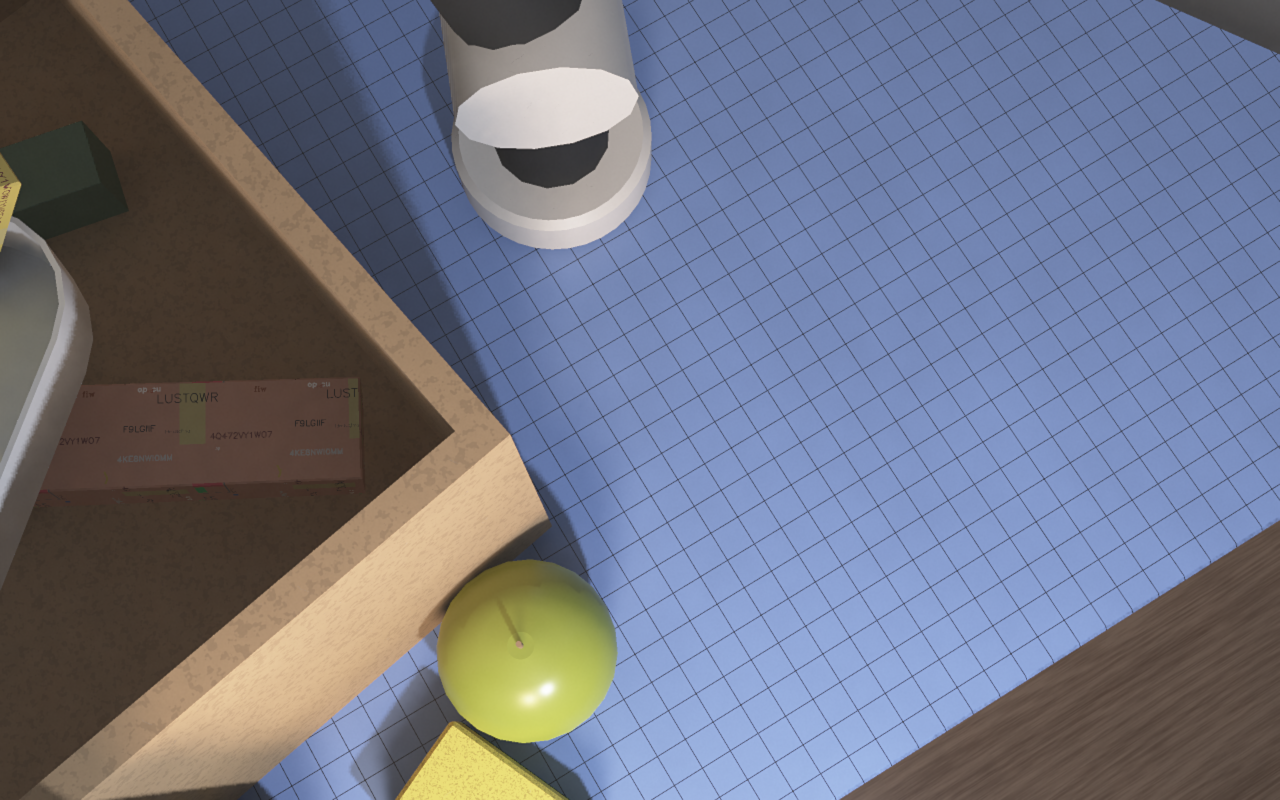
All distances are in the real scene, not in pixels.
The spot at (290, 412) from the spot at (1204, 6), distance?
Around 15.3 inches.

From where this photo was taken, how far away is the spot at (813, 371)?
28.2 inches or so.

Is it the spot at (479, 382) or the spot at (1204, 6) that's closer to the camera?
It looks like the spot at (1204, 6) is nearer.

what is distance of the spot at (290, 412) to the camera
Its depth is about 24.2 inches.

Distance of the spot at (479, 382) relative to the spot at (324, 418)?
I get 4.6 inches.

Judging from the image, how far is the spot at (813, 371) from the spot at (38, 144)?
It's about 15.3 inches.

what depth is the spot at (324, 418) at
Its depth is about 24.3 inches.

